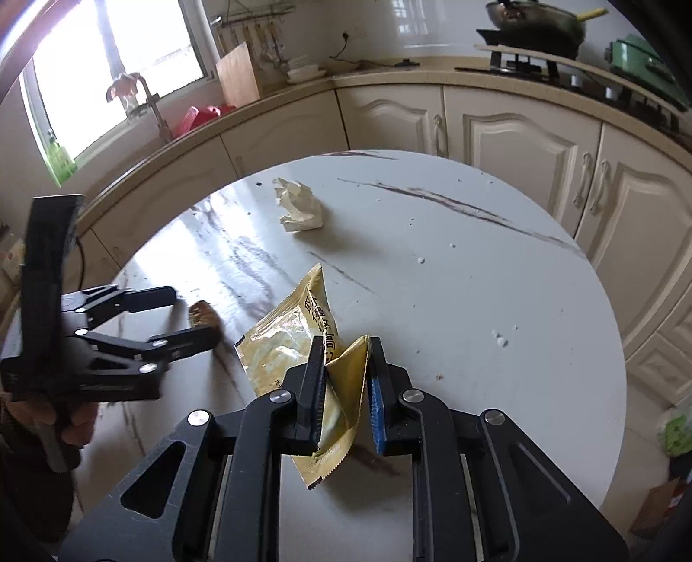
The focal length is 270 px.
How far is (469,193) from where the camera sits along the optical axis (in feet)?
0.796

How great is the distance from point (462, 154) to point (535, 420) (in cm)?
72.5

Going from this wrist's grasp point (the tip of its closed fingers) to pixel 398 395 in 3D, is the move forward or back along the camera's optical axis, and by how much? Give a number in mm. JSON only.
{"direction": "back", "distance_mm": 46}

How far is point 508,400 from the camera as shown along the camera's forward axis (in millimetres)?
110

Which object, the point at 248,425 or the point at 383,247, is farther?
the point at 383,247

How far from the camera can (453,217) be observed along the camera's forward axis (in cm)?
22.0

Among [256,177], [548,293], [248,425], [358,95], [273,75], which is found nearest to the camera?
[248,425]

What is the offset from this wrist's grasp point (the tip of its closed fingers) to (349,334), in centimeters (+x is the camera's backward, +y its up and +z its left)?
(-3.4, 0.2, -0.2)

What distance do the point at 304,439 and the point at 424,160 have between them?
339 mm

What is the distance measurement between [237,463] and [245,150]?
0.804 m

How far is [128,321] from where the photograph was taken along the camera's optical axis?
0.742 feet

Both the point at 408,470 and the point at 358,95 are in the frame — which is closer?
the point at 408,470

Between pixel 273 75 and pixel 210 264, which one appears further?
pixel 273 75

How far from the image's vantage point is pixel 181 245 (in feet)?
1.002

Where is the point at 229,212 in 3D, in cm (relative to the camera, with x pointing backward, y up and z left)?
(-32.9, 8.9, 15.4)

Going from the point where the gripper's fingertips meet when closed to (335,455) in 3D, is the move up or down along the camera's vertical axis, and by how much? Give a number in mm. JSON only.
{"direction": "down", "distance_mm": 41}

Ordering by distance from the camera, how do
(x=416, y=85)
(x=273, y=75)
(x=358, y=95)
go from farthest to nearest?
(x=273, y=75)
(x=358, y=95)
(x=416, y=85)

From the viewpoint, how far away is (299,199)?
237 millimetres

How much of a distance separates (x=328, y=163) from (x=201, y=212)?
20.6 centimetres

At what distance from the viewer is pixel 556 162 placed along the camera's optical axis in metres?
0.438

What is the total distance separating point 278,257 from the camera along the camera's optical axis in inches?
9.24

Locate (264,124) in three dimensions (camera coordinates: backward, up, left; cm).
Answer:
(-68.1, 46.4, 24.0)

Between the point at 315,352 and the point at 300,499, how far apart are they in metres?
0.081

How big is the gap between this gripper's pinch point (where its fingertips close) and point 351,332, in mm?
36

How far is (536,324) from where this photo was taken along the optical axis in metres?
0.133

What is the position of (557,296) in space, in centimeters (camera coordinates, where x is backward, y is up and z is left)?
(-14.0, -1.2, -14.6)

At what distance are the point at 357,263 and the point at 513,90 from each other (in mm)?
590
